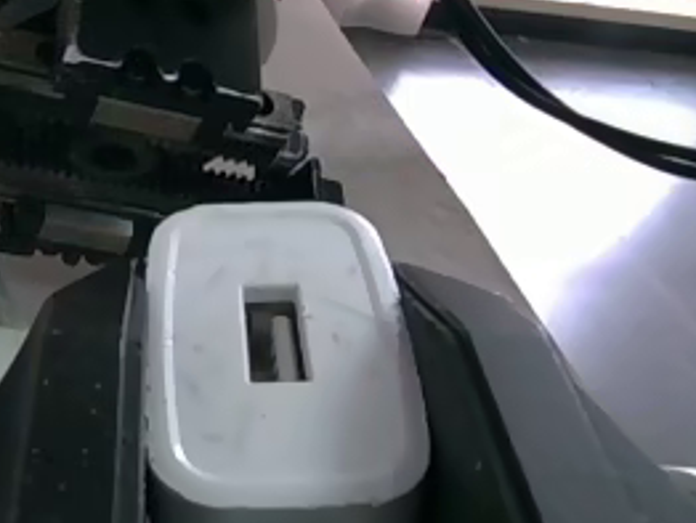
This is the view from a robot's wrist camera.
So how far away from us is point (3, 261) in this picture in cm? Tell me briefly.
I'd say 20.8cm.
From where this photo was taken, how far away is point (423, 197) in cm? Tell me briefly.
31.0cm from the camera.
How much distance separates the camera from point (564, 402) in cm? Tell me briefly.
Point (564, 402) sits about 7.8cm away.
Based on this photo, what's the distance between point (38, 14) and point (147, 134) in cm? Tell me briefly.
About 3.2cm.
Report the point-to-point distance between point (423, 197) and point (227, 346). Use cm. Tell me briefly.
Close to 22.7cm.
